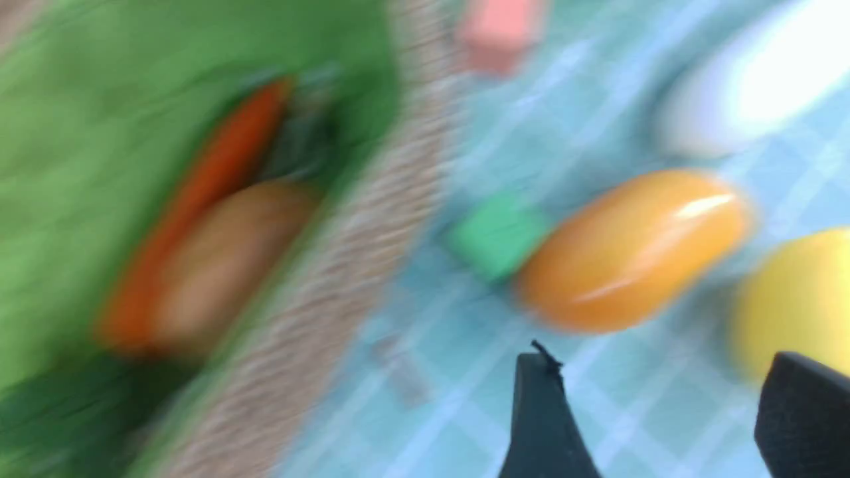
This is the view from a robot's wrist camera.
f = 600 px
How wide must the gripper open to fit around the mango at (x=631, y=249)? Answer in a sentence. From the image, the width of the mango at (x=631, y=249) is estimated at 5.9 cm.
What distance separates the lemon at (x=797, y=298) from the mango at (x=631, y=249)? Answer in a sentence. Taking depth into account, the lemon at (x=797, y=298) and the mango at (x=631, y=249) are 8.3 cm apart.
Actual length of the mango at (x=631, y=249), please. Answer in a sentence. In the real world, the longest dimension of the mango at (x=631, y=249) is about 10.7 cm.
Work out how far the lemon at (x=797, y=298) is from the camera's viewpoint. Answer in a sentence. In camera coordinates, the lemon at (x=797, y=298) has a depth of 28.1 cm.
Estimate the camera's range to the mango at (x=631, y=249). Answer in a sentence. The mango at (x=631, y=249) appears at a camera distance of 27.4 cm.
